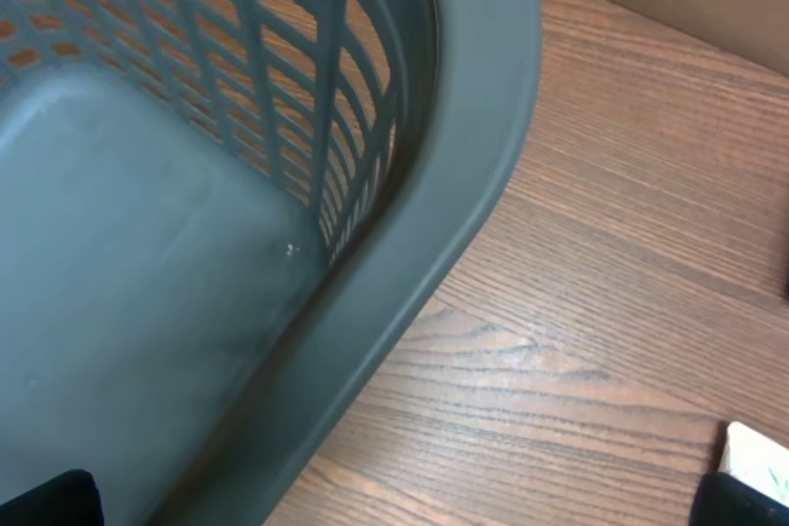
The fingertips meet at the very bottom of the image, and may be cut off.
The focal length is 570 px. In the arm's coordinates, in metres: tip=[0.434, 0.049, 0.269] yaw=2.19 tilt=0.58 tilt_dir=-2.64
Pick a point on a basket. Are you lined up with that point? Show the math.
Basket: at (165, 181)
Spot straight below the gripper: (354, 408)
Gap right in the picture ≈ -0.124 m
Gap up in the picture ≈ 0.143 m
Picture right, in the arm's axes = (cos(yaw), sin(yaw)) = (cos(2.19), sin(2.19)) = (-0.580, 0.814)
Picture up, in the arm's axes = (-sin(yaw), cos(yaw)) = (-0.814, -0.580)
Move = gap right × picture right + gap up × picture up = -0.124 × (-0.580, 0.814) + 0.143 × (-0.814, -0.580) = (-0.044, -0.184) m
Target = tip + move = (0.434, 0.049) + (-0.044, -0.184) = (0.390, -0.135) m
Distance to move = √((-0.044)² + (-0.184)²) = 0.189 m
Lined up (within 0.02 m)? 0.189 ≥ 0.02, so no
